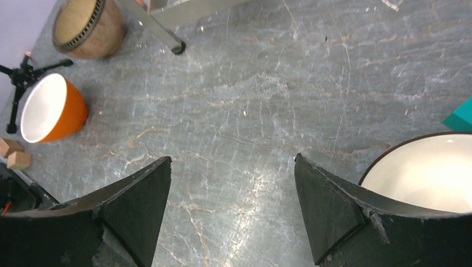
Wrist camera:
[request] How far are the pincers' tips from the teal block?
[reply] 0.176 m
